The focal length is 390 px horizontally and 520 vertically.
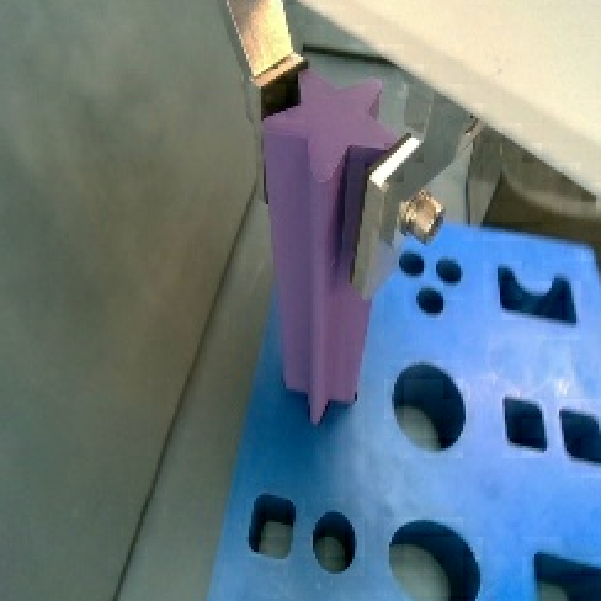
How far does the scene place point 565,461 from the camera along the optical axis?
0.710 ft

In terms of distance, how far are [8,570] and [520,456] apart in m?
0.276

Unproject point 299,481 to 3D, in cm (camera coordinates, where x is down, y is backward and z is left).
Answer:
(7.5, -21.2, 0.1)

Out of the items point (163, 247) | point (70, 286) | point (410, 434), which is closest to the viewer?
point (70, 286)

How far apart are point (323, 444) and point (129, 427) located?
0.128 metres

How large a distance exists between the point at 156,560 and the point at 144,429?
0.062 metres

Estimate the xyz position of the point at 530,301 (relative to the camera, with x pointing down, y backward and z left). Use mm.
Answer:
(1, -274, -164)

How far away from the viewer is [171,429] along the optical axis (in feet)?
0.901

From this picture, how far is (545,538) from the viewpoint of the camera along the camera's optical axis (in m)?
0.199

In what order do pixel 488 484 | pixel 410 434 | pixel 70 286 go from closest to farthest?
pixel 488 484, pixel 70 286, pixel 410 434

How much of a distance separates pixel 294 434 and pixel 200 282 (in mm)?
136

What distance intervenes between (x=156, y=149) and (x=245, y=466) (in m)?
0.198

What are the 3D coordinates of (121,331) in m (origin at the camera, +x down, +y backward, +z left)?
(0.015, -0.256, 0.119)

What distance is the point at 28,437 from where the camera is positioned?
207 millimetres

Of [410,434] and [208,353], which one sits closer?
[410,434]

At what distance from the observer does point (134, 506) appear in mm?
242

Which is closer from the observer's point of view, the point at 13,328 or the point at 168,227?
the point at 13,328

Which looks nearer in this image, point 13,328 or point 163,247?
point 13,328

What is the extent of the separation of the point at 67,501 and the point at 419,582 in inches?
8.13

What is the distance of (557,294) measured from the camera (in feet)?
0.923

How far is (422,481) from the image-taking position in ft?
0.695

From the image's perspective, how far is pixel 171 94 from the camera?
1.053 ft

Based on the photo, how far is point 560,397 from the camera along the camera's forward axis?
0.234 metres
